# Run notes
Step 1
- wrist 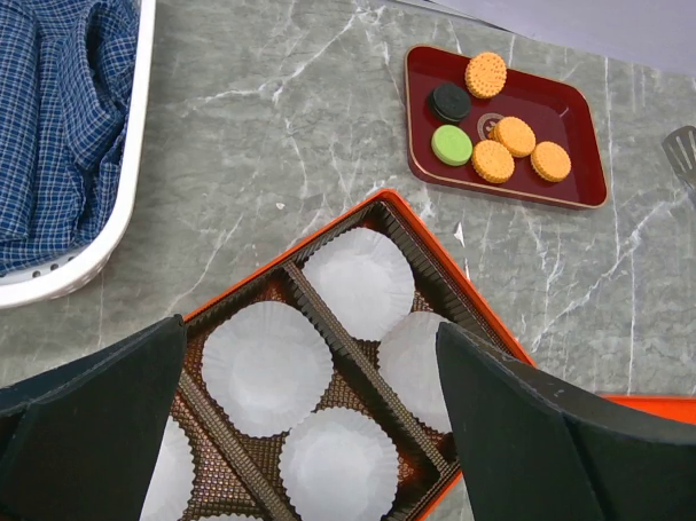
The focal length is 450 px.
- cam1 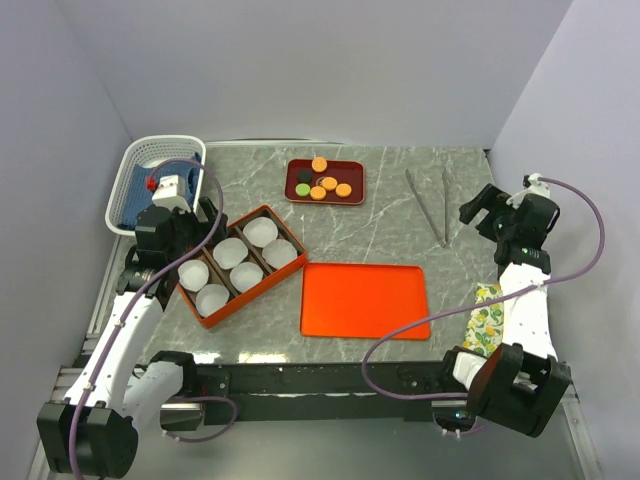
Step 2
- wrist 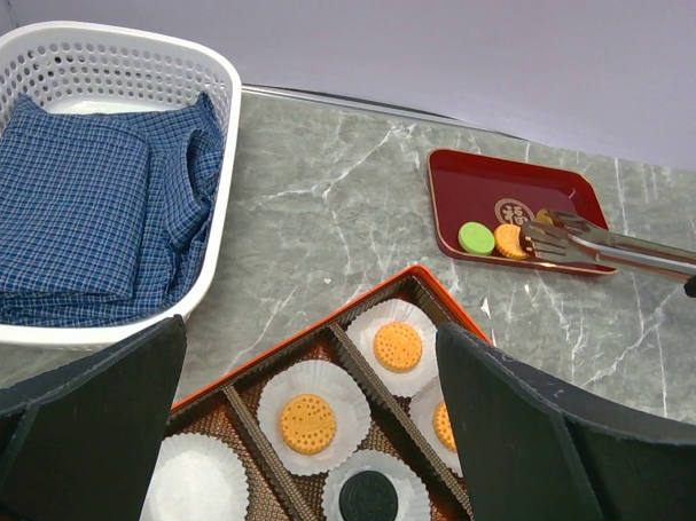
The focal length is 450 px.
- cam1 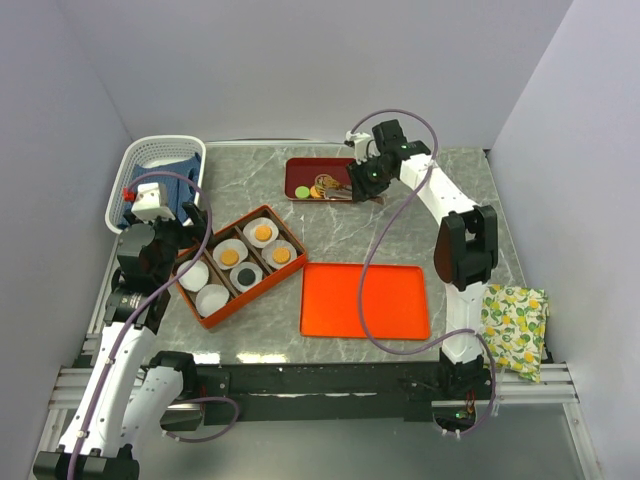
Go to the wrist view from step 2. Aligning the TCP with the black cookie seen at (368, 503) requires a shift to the right.
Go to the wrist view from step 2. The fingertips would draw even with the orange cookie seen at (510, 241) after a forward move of 0.29 m.
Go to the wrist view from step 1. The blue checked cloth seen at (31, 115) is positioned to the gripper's left.
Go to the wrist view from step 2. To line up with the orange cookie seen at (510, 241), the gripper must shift right.
